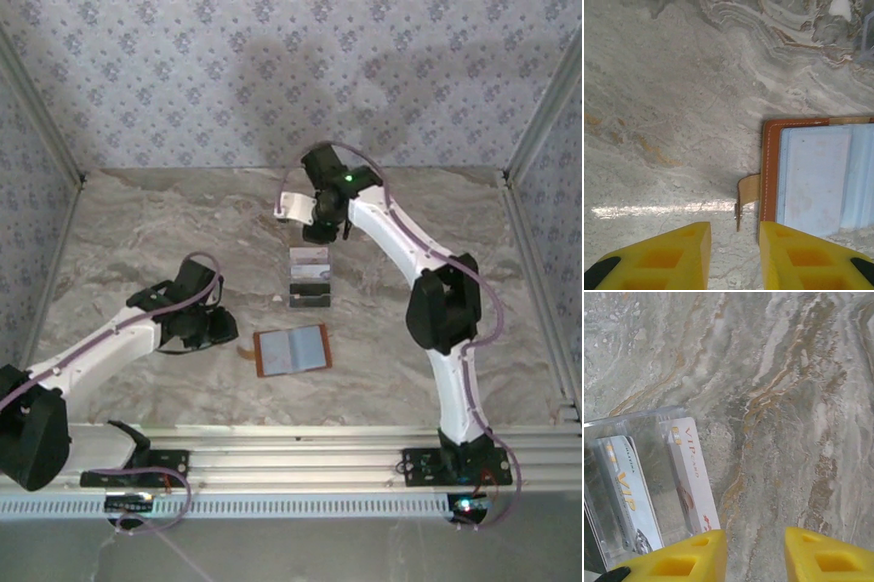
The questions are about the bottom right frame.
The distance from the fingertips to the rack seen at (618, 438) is 10.5cm.
